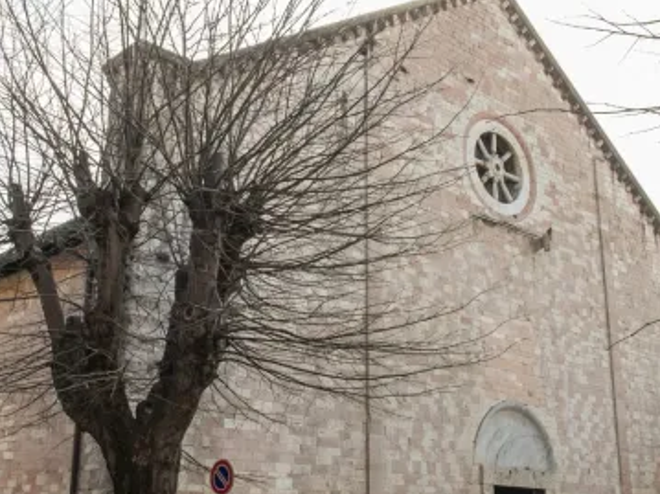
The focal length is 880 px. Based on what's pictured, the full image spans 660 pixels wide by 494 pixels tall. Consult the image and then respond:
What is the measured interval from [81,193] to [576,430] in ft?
31.6

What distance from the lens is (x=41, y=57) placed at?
26.7 feet

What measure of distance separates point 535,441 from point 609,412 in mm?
2266

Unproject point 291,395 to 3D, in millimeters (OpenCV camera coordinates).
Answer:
(-465, 1792, 10581)

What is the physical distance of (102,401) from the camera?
24.5 feet

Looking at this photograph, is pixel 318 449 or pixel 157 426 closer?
pixel 157 426

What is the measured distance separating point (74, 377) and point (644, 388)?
11.8 metres

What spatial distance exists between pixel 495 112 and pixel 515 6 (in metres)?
2.43

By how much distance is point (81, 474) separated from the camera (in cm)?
968

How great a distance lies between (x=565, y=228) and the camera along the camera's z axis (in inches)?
622

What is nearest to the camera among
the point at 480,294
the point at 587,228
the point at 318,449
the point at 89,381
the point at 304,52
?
the point at 89,381

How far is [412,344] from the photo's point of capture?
1014cm

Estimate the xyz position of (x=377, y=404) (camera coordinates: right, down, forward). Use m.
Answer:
(0.62, 2.05, 11.44)

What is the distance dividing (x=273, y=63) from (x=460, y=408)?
20.3 feet

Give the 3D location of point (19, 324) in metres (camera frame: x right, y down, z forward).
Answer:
(-4.18, 1.04, 11.75)

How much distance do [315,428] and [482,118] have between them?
6592 mm

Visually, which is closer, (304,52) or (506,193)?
(304,52)

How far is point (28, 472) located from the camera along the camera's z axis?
35.2 ft

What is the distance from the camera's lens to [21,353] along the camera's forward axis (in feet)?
36.8

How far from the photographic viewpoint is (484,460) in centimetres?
1265

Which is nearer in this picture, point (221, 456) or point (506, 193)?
point (221, 456)

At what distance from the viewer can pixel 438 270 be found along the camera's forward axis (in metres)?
13.0

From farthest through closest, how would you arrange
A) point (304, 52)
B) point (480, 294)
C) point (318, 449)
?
point (480, 294) → point (318, 449) → point (304, 52)
